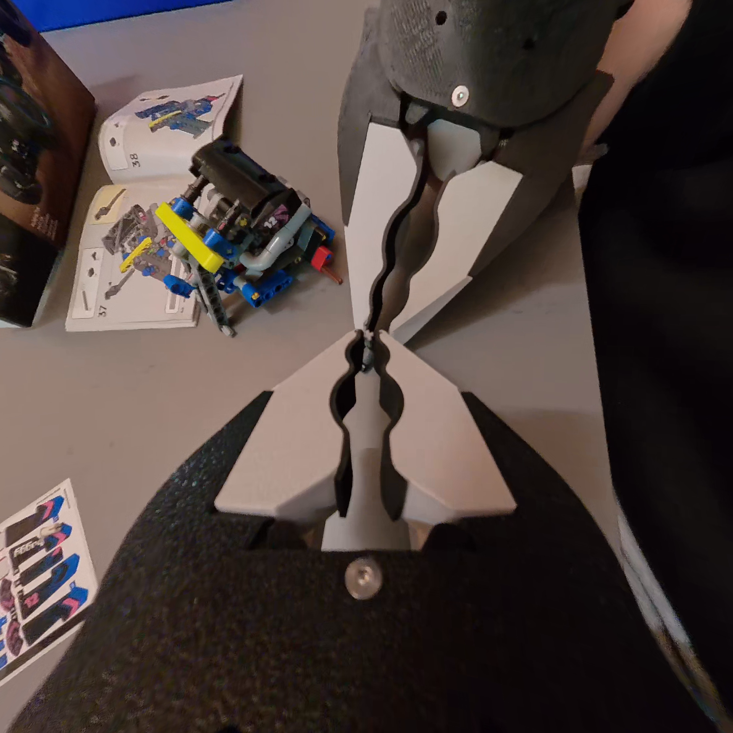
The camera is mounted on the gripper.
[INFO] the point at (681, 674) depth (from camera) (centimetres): 18.3
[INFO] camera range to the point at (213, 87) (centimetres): 29.0
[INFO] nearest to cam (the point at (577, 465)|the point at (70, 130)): point at (577, 465)
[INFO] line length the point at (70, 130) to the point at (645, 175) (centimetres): 45.4
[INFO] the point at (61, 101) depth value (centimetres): 27.0
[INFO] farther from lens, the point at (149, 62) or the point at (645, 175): point at (149, 62)
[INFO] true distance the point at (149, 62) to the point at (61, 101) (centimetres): 11.0
